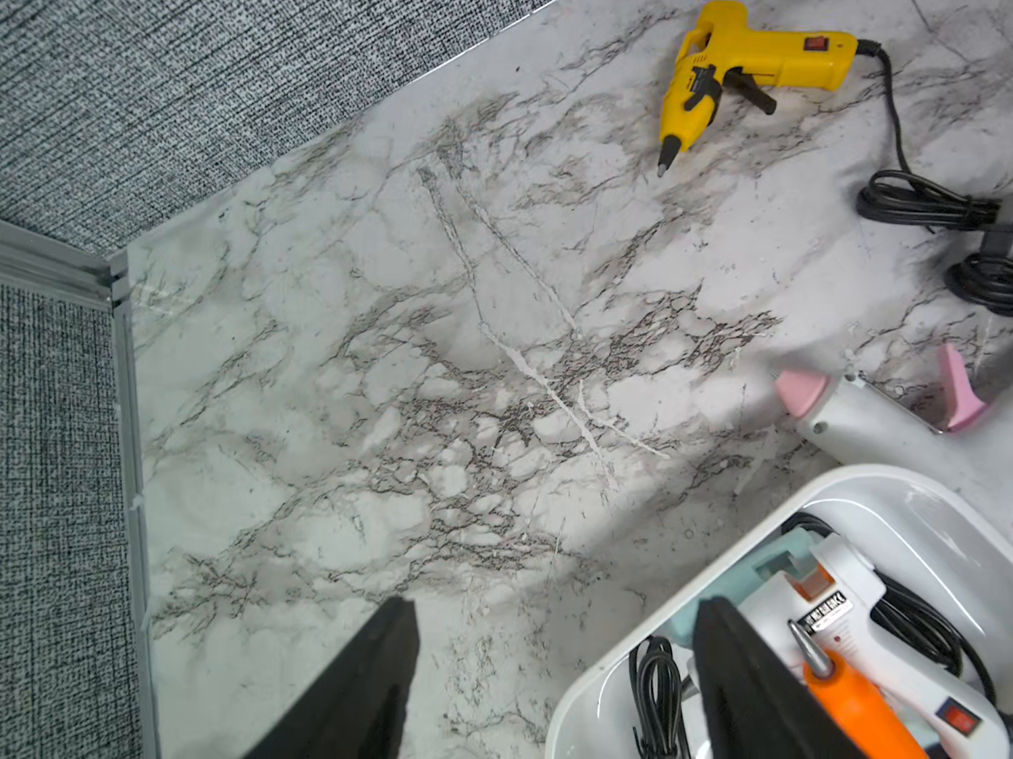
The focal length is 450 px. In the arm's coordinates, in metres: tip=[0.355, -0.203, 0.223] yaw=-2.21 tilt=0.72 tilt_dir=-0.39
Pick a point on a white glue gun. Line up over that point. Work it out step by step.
White glue gun: pixel (993, 453)
Going straight down, the gripper lands at: (617, 520)
Offset right in the picture ≈ 0.191 m
Offset up in the picture ≈ 0.036 m
Picture right, in the arm's axes = (cos(yaw), sin(yaw)) = (cos(-2.21), sin(-2.21)) = (-0.597, -0.803)
Picture up, in the arm's axes = (-sin(yaw), cos(yaw)) = (0.803, -0.597)
Move = offset right × picture right + offset up × picture up = 0.191 × (-0.597, -0.803) + 0.036 × (0.803, -0.597) = (-0.085, -0.175) m
New position = tip + move = (0.355, -0.203) + (-0.085, -0.175) = (0.270, -0.378) m
Distance to move = √((-0.085)² + (-0.175)²) = 0.195 m
Lined up before moving (within 0.02 m)? 0.195 ≥ 0.02, so no
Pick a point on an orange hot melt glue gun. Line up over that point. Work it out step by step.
Orange hot melt glue gun: pixel (728, 54)
Going straight down, the gripper lands at: (617, 520)
Offset right in the picture ≈ 0.087 m
Offset up in the picture ≈ 0.287 m
Picture right, in the arm's axes = (cos(yaw), sin(yaw)) = (cos(-2.21), sin(-2.21)) = (-0.597, -0.803)
Picture up, in the arm's axes = (-sin(yaw), cos(yaw)) = (0.803, -0.597)
Move = offset right × picture right + offset up × picture up = 0.087 × (-0.597, -0.803) + 0.287 × (0.803, -0.597) = (0.179, -0.241) m
New position = tip + move = (0.355, -0.203) + (0.179, -0.241) = (0.534, -0.444) m
Distance to move = √(0.179² + (-0.241)²) = 0.300 m
Lined up before moving (within 0.02 m)? 0.300 ≥ 0.02, so no
